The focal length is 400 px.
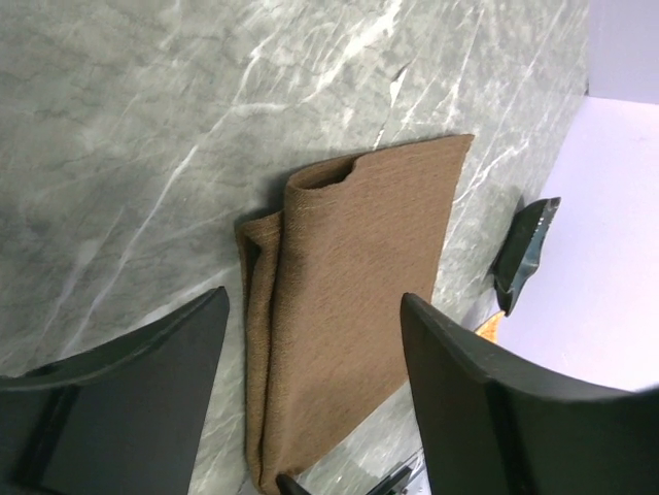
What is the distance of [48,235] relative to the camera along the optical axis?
4.90 inches

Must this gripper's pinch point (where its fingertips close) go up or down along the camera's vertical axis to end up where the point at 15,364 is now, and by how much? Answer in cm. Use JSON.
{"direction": "down", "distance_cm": 2.0}

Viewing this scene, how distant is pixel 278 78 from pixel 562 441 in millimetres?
164

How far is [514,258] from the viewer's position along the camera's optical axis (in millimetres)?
598

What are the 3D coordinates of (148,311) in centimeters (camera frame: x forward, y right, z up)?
(16.4, -7.3, -2.5)

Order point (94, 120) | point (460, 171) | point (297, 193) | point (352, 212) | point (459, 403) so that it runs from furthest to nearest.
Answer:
point (460, 171)
point (352, 212)
point (297, 193)
point (94, 120)
point (459, 403)

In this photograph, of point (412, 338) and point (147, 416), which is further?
point (412, 338)

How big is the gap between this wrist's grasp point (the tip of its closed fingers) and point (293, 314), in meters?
0.060

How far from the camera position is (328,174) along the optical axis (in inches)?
8.31

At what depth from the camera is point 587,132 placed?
29.14 inches

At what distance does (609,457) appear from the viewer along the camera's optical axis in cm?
4.4

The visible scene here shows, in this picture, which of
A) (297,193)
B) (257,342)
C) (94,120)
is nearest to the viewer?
(94,120)

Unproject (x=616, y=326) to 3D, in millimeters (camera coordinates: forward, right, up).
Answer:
(685, 496, -131)

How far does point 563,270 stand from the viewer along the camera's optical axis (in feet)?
2.415

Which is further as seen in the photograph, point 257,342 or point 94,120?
point 257,342

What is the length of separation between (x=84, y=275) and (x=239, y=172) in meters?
0.072

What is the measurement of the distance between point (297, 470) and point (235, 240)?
8.21 inches

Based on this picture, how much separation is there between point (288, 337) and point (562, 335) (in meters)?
0.689

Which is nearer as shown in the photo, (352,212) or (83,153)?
(83,153)

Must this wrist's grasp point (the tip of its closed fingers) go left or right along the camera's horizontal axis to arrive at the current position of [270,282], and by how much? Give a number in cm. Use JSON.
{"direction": "left", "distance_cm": 2.1}

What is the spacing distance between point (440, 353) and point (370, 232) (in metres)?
0.183

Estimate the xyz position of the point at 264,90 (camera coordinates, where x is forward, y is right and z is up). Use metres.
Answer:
(0.168, -0.027, 0.067)

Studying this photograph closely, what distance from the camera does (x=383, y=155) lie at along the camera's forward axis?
25.1 centimetres

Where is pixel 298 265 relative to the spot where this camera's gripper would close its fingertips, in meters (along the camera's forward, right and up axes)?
(0.039, -0.008, 0.010)

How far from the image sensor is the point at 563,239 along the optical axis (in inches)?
29.17

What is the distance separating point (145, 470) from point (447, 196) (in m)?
0.318

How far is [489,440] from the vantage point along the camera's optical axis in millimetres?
67
